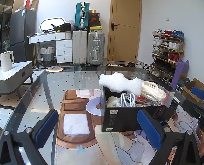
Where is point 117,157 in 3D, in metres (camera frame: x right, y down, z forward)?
(0.029, 0.135, 0.129)

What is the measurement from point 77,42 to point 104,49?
2.829 ft

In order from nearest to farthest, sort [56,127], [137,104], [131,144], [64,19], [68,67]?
[131,144] → [56,127] → [137,104] → [68,67] → [64,19]

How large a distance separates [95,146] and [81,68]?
1.562 ft

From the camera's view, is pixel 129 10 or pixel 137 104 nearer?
pixel 137 104

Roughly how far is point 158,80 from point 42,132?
1.900ft

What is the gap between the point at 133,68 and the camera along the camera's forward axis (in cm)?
65.7

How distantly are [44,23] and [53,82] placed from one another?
2155 millimetres

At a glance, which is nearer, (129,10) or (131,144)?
(131,144)

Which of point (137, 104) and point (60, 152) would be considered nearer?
point (60, 152)

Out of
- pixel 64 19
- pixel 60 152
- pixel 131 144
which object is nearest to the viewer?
pixel 60 152

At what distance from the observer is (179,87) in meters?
1.07

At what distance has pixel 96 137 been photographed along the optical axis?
168mm

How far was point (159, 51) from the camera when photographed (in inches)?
60.21

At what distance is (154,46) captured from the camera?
1.58 metres

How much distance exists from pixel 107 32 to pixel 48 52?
149.1 cm

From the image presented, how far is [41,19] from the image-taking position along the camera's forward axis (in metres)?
1.55

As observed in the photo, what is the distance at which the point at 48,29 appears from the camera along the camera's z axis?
1.64 metres

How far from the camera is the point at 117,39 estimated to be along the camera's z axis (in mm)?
2264

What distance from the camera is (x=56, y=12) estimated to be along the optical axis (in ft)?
5.15

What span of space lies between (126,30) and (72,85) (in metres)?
2.42

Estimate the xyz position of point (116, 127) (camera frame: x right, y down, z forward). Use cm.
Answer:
(2.9, 9.1, 17.4)

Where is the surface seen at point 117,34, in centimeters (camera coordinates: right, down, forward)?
(40.1, -125.2, 219.8)
